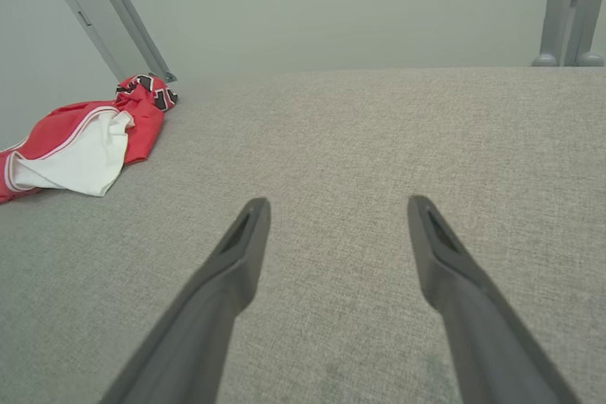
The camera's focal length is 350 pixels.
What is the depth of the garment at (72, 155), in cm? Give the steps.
True size ≈ 22.8 cm
Opposite edges: (10, 199), (170, 89)
Size in pixels = √((170 - 10)² + (199 - 89)²) = 194 px
Depth = focal length · true size / size in pixels = 350 · 22.8 / 194 = 41.1 cm
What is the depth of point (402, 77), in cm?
39.0
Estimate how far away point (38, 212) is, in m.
0.35
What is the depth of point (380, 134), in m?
0.30
